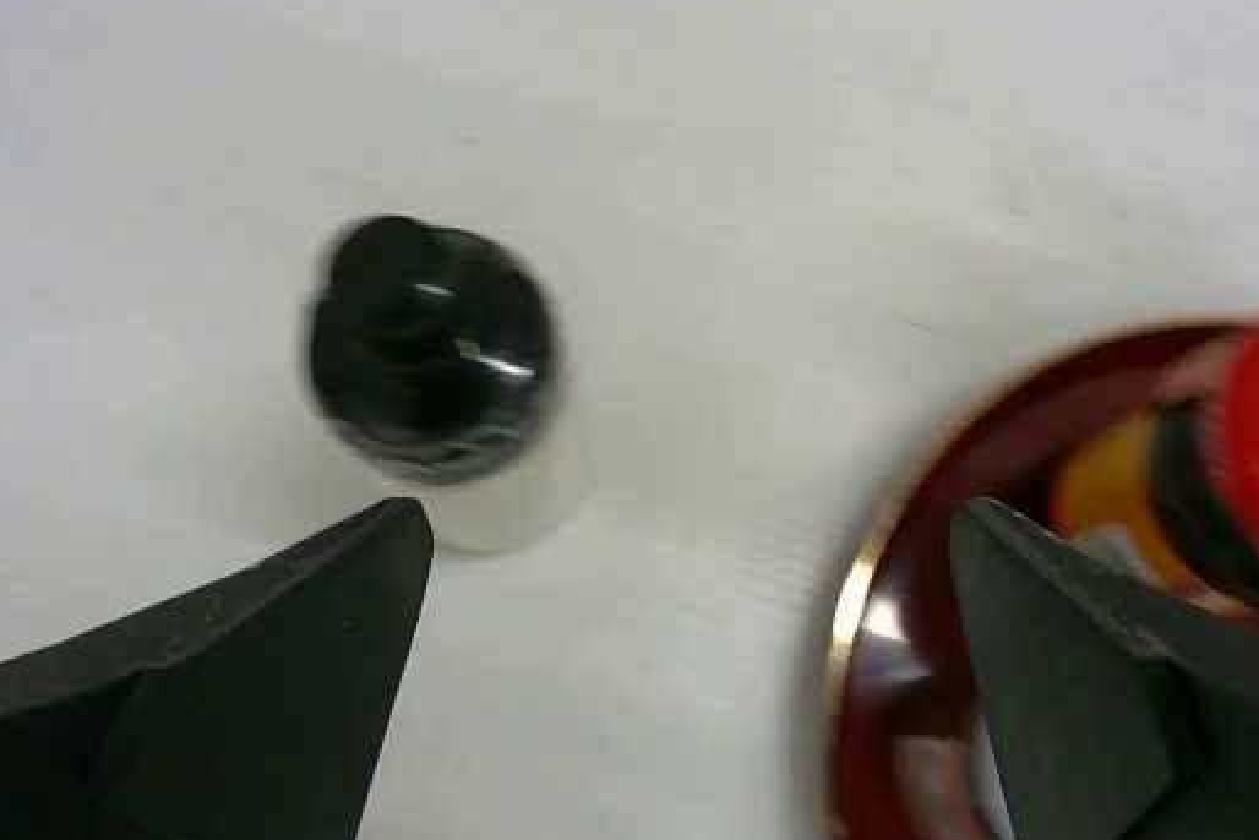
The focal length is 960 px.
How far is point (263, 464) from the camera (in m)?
0.31
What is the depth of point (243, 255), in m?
0.33
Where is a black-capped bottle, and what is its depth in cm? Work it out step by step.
Pixel: (429, 356)
Edge pixels: (364, 458), (543, 291)
Span in pixels = sqrt((543 - 364)**2 + (458 - 291)**2) = 245 px
Physical span ~ 5.6 cm
Distance from the camera = focal length * physical span / span in pixels = 960 * 5.6 / 245 = 21.9 cm
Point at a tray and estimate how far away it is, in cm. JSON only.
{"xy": [885, 797], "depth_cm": 29.3}
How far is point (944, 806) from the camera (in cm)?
26.4
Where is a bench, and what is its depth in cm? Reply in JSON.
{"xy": [760, 86], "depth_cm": 37.5}
